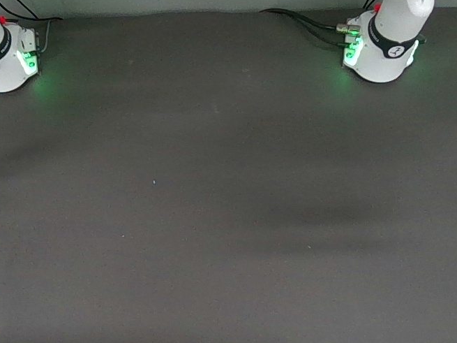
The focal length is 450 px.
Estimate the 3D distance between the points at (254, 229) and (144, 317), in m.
0.334
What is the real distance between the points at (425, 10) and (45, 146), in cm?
96.2
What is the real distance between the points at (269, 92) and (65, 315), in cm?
77.9
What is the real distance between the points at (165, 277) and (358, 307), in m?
0.442
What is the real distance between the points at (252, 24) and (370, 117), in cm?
42.5
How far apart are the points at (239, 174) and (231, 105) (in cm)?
20.2
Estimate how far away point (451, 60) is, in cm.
124.5
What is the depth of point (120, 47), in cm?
129.4
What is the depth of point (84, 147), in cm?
119.6
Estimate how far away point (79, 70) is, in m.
1.282
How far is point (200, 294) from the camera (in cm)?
105.0
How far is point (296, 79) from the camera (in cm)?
123.8
